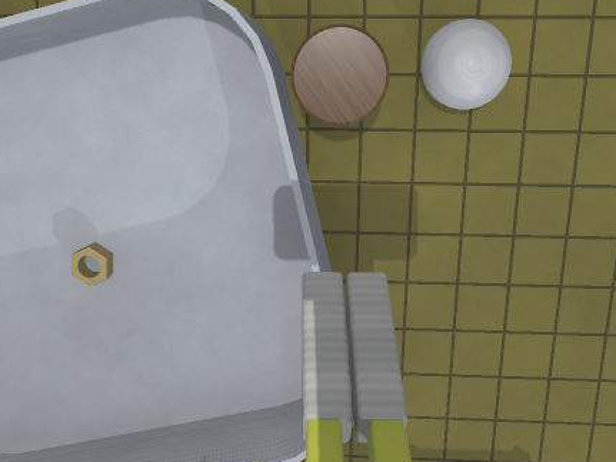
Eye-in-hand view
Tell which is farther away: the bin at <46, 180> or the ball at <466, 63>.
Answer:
bin
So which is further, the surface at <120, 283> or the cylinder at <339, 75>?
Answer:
surface at <120, 283>
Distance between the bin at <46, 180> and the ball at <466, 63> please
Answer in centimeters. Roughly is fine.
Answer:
22
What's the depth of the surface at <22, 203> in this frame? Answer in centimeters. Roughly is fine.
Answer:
34
